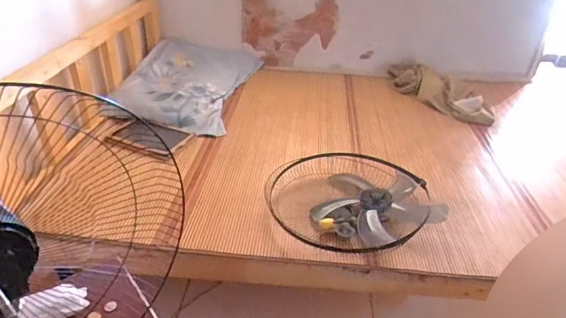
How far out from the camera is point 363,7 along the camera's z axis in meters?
1.691

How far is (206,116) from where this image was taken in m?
1.413

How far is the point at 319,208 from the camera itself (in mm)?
1080

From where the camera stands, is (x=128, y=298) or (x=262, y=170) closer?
(x=128, y=298)

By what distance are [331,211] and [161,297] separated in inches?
22.34

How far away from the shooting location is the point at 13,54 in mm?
1011

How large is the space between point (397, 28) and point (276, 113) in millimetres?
644

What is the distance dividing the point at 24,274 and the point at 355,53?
5.235ft

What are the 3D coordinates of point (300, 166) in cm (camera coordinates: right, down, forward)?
(5.2, 2.3, 118.2)

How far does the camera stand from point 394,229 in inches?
39.08

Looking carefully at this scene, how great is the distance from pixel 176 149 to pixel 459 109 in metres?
0.954

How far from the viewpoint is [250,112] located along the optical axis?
1475 mm

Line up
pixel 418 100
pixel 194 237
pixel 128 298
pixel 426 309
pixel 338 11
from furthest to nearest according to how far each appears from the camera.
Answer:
pixel 338 11 → pixel 418 100 → pixel 426 309 → pixel 194 237 → pixel 128 298

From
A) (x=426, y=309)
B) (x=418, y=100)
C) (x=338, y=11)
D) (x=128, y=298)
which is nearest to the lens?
(x=128, y=298)

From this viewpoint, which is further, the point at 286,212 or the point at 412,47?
the point at 412,47

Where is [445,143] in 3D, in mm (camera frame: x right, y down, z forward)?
(521, -51, 1304)

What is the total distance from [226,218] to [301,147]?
405mm

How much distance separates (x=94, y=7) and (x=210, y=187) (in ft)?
2.511

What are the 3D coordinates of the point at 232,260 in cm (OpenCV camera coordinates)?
(-12.2, 24.4, 97.9)

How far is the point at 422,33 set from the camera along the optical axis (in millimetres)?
1545

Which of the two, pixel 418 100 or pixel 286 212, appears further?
pixel 418 100

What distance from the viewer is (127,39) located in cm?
156.5

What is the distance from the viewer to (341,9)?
172.1 centimetres
